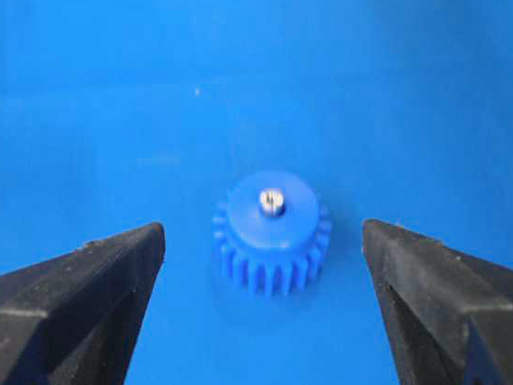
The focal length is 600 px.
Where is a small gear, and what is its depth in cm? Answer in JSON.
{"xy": [270, 233], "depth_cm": 30.5}
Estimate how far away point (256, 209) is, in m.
0.311
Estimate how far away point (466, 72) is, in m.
0.428
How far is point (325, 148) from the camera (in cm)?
38.9
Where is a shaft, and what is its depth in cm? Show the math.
Location: (270, 200)
Edge pixels: (259, 202), (284, 202)
Span in pixels = 284 - 259 = 25 px
Physical span ≈ 1.3 cm
Distance = focal length · physical span / span in pixels = 600 · 1.3 / 25 = 31.2 cm
